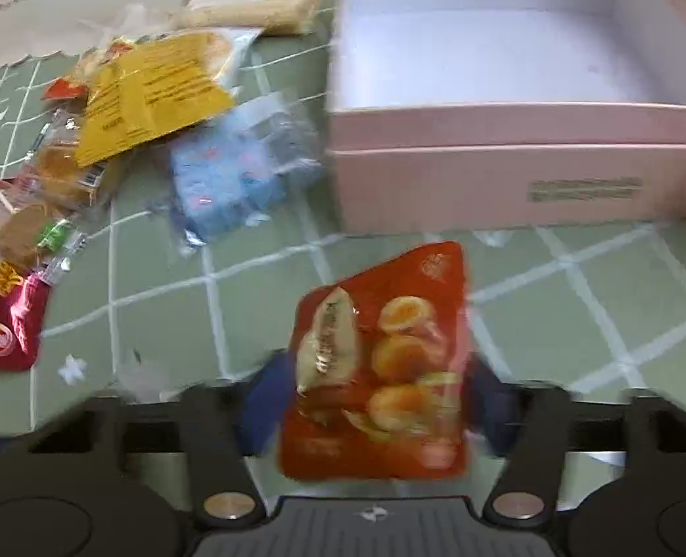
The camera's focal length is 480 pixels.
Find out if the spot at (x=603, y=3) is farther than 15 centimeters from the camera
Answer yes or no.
Yes
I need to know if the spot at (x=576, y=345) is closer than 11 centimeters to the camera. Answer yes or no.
No
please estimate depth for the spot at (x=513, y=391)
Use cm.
10.4
